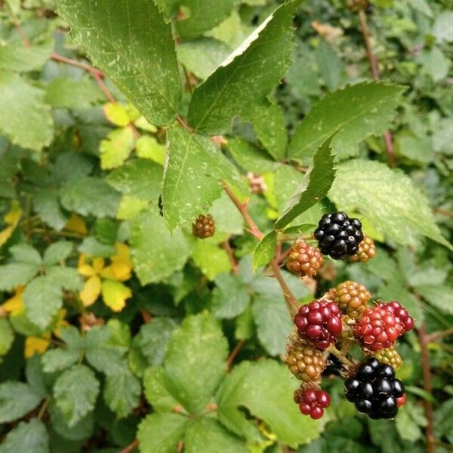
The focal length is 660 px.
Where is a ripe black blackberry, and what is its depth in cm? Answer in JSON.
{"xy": [374, 389], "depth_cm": 23.5}
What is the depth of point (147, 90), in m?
0.237
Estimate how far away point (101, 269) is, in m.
0.388
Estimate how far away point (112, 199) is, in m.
0.386
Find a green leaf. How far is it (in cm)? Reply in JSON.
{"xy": [385, 200], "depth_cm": 29.3}
